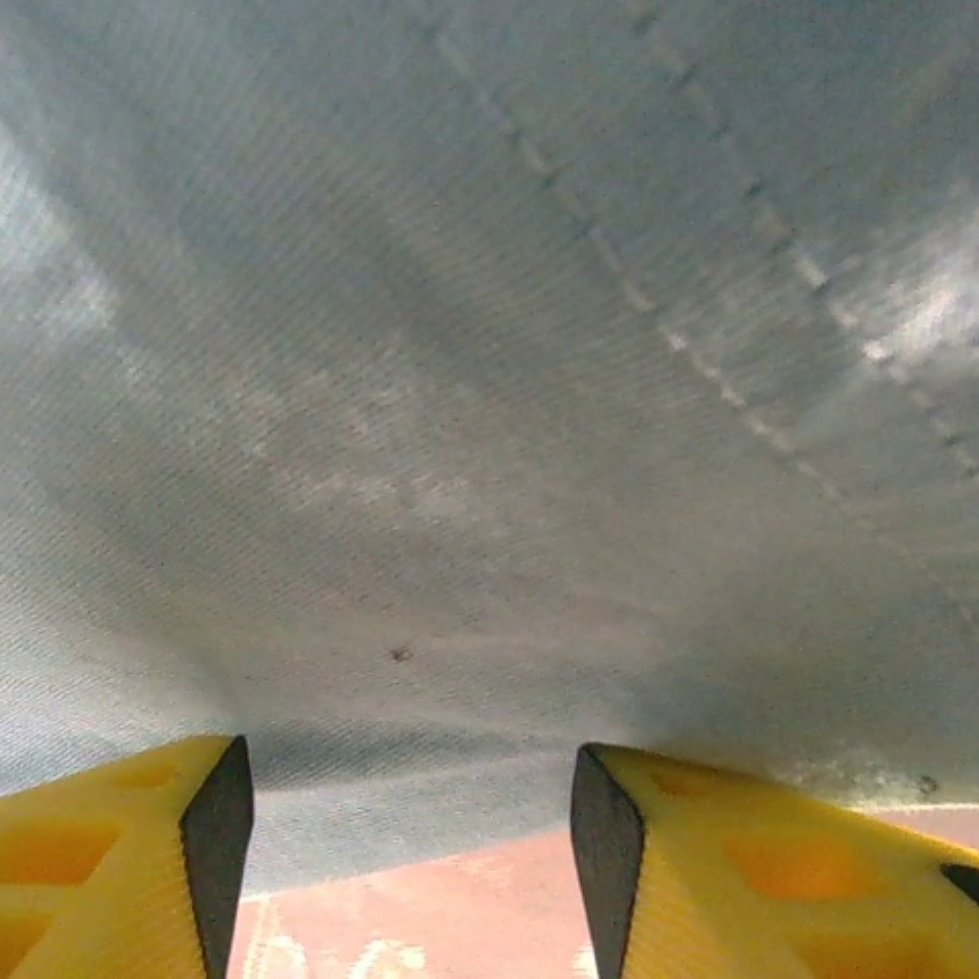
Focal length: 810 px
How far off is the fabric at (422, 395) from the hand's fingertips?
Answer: 0.057 m.
